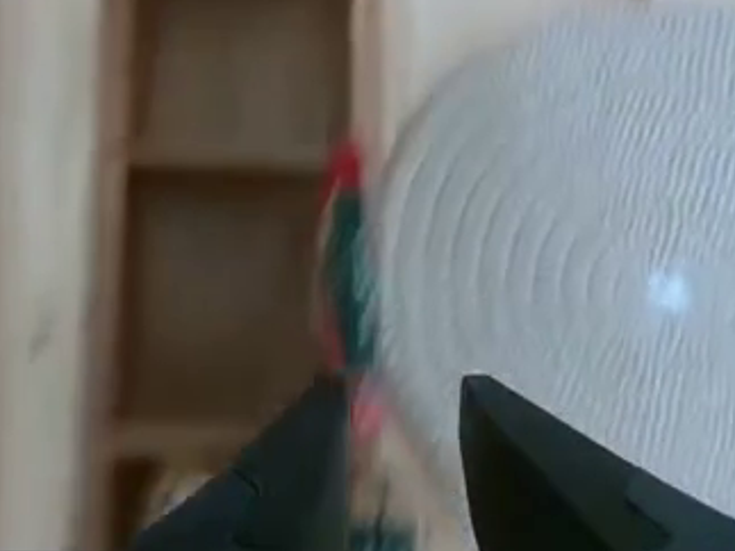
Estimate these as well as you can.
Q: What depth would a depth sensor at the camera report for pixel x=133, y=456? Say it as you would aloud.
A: nineteen centimetres
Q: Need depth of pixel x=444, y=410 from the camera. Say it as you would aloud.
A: twenty-four centimetres
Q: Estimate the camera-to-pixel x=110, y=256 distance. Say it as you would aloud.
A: nineteen centimetres
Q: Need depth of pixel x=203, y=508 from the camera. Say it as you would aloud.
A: seven centimetres
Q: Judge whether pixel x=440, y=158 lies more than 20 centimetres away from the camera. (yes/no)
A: yes
